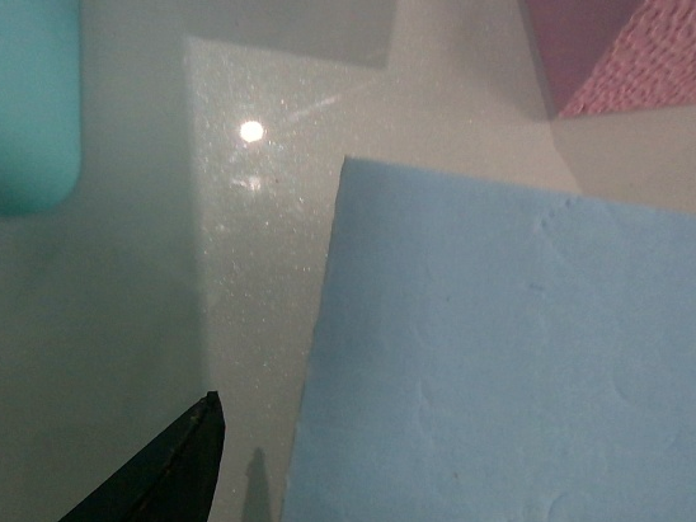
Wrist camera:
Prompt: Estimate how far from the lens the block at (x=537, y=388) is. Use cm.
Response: 6.2 cm or so.

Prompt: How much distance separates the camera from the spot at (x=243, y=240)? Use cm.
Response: 13.2 cm or so.

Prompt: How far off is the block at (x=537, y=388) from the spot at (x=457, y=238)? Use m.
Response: My estimate is 0.022 m.

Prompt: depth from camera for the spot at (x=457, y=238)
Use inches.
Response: 2.6 in.

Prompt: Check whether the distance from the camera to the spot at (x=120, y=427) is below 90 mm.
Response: No.

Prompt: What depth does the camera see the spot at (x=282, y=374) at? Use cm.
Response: Around 12.3 cm.

